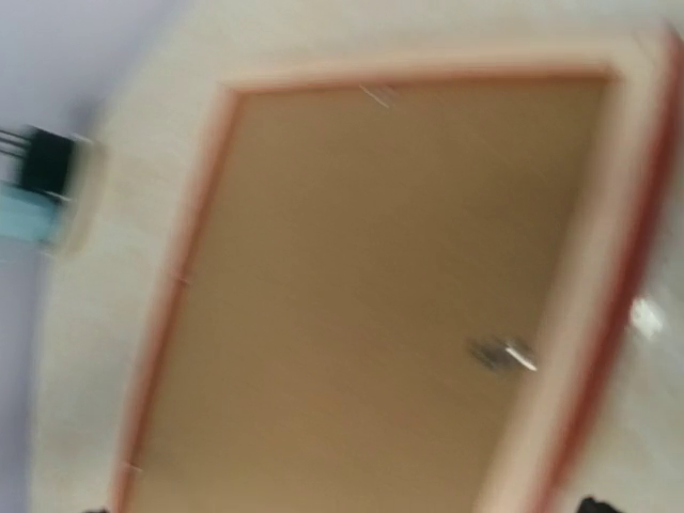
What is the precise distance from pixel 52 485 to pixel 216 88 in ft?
1.755

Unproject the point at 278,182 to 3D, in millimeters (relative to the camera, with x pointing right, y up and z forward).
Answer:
(-37, 48, 345)

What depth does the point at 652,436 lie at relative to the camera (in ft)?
0.515

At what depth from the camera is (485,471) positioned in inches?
7.79

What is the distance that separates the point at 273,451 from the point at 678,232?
0.226m

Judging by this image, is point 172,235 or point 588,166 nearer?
point 588,166

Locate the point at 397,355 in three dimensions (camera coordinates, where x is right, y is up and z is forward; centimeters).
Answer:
(2.7, -4.4, 24.1)

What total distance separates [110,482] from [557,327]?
17.64 inches

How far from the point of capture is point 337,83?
32.6 cm

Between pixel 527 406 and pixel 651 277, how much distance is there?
6.5cm

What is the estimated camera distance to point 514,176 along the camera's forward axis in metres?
0.215

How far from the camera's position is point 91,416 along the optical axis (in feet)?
1.771

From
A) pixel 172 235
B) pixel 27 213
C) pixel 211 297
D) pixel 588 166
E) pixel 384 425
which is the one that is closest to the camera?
pixel 588 166

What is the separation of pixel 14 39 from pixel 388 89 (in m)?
0.627

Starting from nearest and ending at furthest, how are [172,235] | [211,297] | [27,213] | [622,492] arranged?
[622,492], [211,297], [172,235], [27,213]

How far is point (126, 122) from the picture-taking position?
2.103ft

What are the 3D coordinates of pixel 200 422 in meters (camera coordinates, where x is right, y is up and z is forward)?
(-0.092, -0.112, 0.353)

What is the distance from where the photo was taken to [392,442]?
0.759 ft

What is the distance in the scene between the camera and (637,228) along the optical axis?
176mm

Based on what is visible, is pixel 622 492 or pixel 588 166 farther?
pixel 588 166

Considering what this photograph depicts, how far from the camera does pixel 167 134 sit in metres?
0.524

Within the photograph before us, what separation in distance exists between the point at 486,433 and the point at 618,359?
0.191 feet
